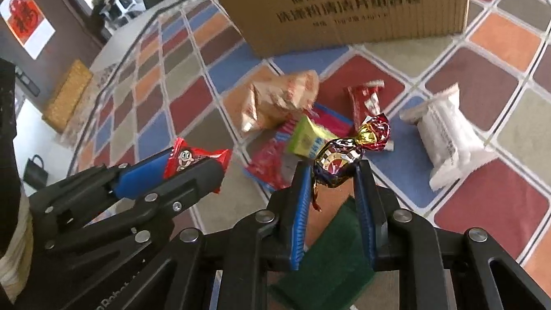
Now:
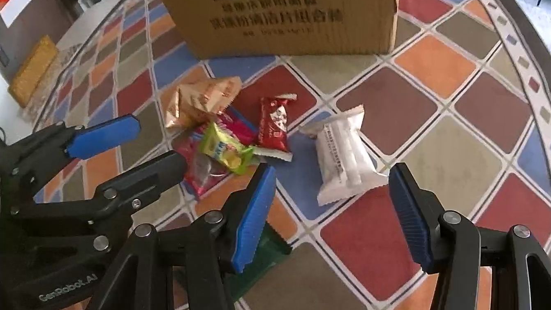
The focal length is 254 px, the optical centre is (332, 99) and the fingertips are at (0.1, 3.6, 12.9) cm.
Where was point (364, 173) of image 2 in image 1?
[474, 151]
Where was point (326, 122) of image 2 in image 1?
[427, 104]
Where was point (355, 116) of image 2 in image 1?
[453, 96]
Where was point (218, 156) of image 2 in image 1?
[315, 153]
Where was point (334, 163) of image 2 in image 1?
[445, 144]
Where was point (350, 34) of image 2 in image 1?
[426, 16]
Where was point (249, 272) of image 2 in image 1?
[363, 276]
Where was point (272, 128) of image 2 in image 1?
[369, 116]
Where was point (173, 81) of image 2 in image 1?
[235, 83]
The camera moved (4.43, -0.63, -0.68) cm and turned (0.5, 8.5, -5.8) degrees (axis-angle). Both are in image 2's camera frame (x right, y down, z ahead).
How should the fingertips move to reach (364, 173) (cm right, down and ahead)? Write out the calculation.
Match in image 1: (474, 151)
Lens distortion: too large to triangulate
Depth ≈ 15.9 cm
Right of the camera ≈ 2.1 cm
Down from the camera ≈ 4.8 cm
Offset = (right, down, depth) − fingertips = (2.1, 4.8, 15.9) − (0.1, 3.6, 12.9) = (2.0, 1.2, 3.0) cm
Is that point where the fingertips would close? no
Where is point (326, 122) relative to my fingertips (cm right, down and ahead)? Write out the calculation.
Match in image 1: (427, 104)
Lens distortion: too large to triangulate
Depth ≈ 17.9 cm
Right of the camera = (x − centre x) × depth ÷ focal length = (326 − 332) × 17.9 ÷ 254 = -0.4 cm
Down from the camera = (y − centre y) × depth ÷ focal length = (122 − 99) × 17.9 ÷ 254 = 1.6 cm
Offset = (right, down, depth) − fingertips = (-0.4, 1.6, 17.9) − (0.1, 3.6, 12.9) = (-0.5, -2.0, 5.0) cm
Is that point where the fingertips would close? no
